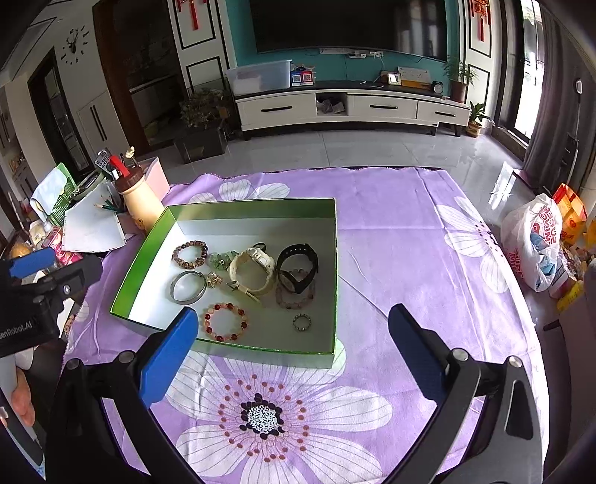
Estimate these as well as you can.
The distance between the lens and the point at x=488, y=229 is 32.4 cm.
Looking through the camera, the point at x=354, y=275 is about 30.5 cm away.
Along the camera's viewing axis, the point at x=274, y=358 is 20.0 cm out.
